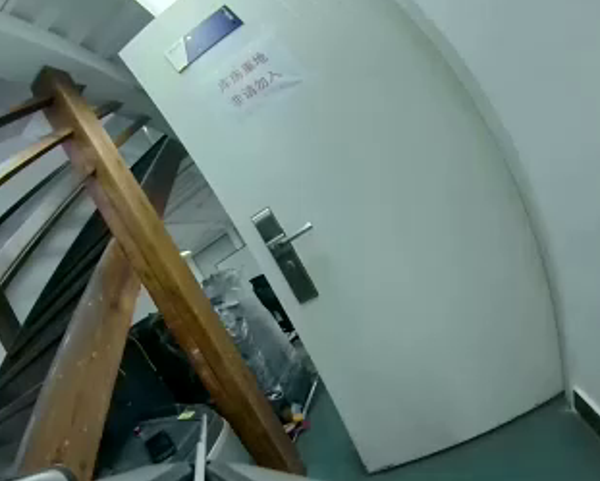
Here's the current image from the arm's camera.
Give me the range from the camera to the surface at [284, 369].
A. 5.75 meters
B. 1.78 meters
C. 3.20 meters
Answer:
B.
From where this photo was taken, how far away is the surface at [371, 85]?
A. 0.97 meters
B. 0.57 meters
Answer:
A.
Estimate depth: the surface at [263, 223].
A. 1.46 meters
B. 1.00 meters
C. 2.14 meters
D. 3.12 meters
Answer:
B.
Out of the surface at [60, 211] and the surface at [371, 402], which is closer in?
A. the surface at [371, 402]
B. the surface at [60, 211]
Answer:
A.
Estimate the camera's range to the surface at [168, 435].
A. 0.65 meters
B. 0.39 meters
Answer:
A.
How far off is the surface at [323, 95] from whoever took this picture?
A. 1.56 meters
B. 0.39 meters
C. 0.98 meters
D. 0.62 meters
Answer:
C.
